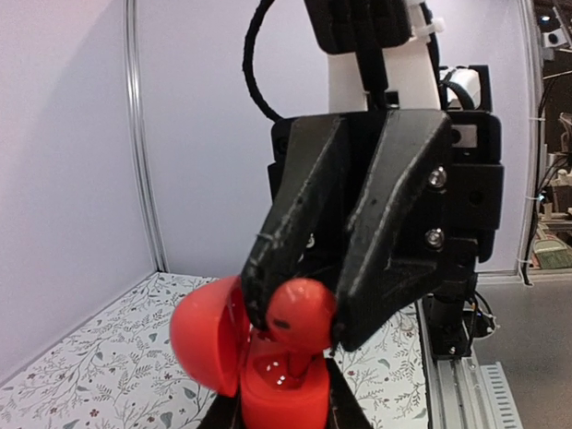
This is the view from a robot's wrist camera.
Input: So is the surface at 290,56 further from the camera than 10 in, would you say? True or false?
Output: True.
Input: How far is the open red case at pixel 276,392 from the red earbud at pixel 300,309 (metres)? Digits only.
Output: 0.020
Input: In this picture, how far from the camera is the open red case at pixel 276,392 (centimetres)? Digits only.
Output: 5.8
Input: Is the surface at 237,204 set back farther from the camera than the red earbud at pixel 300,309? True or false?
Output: True.
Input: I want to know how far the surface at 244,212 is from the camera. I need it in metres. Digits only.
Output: 0.805
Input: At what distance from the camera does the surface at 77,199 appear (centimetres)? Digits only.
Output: 63.4
